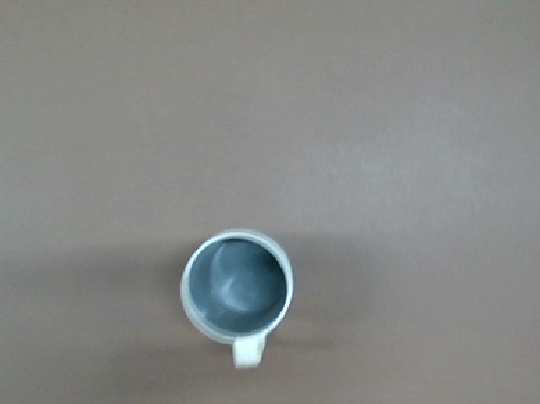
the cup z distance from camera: 489 mm
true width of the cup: 90 mm
